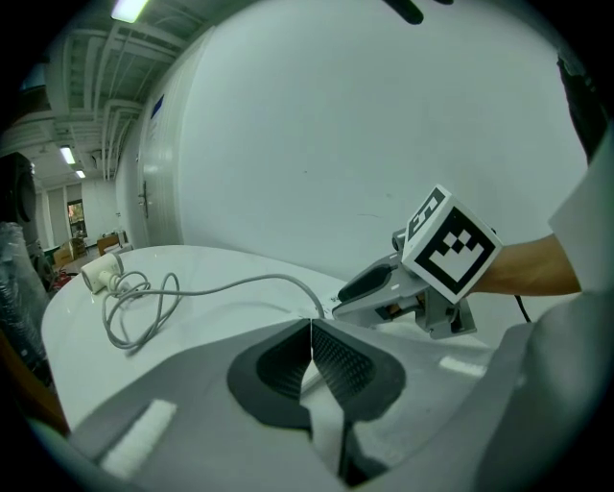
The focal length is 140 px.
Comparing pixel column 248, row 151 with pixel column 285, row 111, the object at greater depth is pixel column 248, row 151.
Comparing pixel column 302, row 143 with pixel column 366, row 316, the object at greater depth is pixel column 302, row 143.
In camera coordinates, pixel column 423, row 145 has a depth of 223 millimeters.
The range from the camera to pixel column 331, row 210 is 336 millimeters.
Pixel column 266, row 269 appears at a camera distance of 369 millimeters.
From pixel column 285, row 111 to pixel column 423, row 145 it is 345 millimeters.
